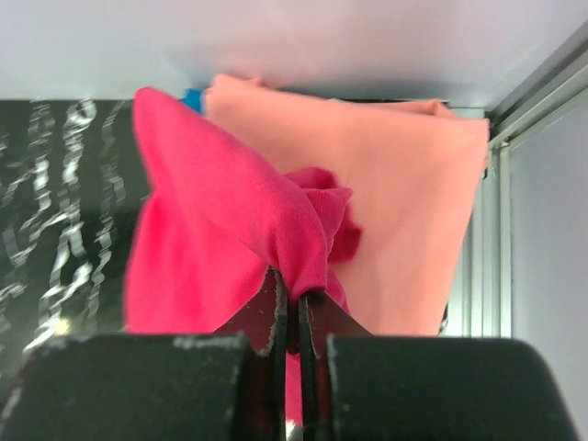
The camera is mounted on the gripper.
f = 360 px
Compute the depth of the spot at pixel (377,55) in camera coordinates. Tell me briefly.
0.269 m from the camera.
How far does the camera sit from the spot at pixel (59,267)? Tell me briefly.
Estimated at 0.361 m.
Let me know the depth of the spot at pixel (93,90). Tell me briefly.
0.357 m.
depth of the spot at pixel (141,313)
Tell me briefly.
Approximately 0.253 m.
Find the distance between the spot at pixel (435,119) and the camera. Tell me briefly.
0.278 m or so.
What's the length of the vector from the spot at pixel (59,267) to the spot at pixel (435,119)? Tell me briefly.
Approximately 0.380 m.
Tell me the distance between the camera and the spot at pixel (66,45). Tell me briefly.
The depth is 0.280 m.
How far away from the viewer does the spot at pixel (478,59) sit? Tell me briefly.
Close to 0.266 m.
